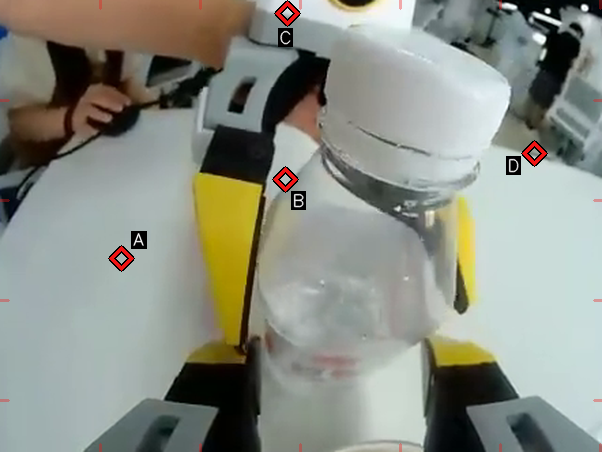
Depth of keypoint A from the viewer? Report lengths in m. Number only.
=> 0.208
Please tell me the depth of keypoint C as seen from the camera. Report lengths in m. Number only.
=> 0.101
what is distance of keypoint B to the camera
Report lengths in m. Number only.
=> 0.288
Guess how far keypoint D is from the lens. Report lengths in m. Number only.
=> 2.006
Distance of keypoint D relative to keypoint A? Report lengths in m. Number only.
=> 3.025
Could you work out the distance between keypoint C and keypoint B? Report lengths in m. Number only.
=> 0.192
